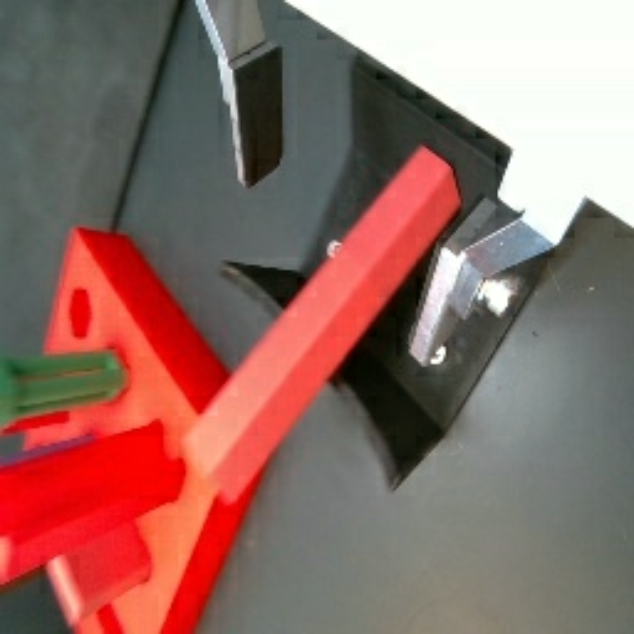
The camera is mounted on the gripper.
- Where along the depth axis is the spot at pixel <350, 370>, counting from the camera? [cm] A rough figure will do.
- 20 cm.
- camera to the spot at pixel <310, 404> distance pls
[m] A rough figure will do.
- 0.26 m.
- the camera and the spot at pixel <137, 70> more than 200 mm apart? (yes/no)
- Yes.
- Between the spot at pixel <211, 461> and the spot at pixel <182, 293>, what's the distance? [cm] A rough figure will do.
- 21 cm.
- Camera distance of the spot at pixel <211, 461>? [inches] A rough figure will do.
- 6 in.
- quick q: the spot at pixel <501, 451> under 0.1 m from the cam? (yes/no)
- No.
